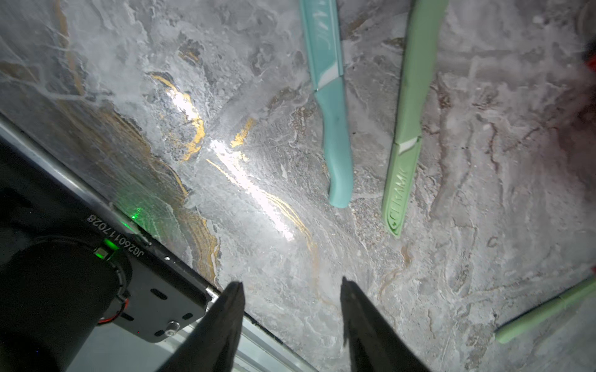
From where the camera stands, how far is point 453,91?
144 millimetres

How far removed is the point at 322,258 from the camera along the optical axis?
0.196 m

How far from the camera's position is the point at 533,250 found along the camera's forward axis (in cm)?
22.1

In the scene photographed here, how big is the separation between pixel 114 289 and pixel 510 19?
0.328 meters

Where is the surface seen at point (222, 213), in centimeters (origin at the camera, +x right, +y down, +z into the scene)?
(-5.6, 2.8, 16.6)

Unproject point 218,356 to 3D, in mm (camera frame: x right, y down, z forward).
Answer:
(-25, 56, 69)

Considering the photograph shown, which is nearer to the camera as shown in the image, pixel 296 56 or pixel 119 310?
pixel 296 56

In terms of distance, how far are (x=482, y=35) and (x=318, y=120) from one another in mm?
114

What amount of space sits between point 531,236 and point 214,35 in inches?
12.94

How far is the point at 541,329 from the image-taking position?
0.957 ft

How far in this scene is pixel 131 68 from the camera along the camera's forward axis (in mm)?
120

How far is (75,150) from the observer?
0.135m

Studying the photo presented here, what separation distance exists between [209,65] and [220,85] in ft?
0.038

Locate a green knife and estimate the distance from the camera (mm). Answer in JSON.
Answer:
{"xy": [408, 129], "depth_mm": 144}

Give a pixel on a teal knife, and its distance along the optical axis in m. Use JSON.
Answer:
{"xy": [334, 129], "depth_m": 0.138}

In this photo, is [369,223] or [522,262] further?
[522,262]

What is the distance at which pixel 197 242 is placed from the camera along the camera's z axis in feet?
0.573

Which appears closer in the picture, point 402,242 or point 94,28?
point 94,28

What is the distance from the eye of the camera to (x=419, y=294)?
23.3cm
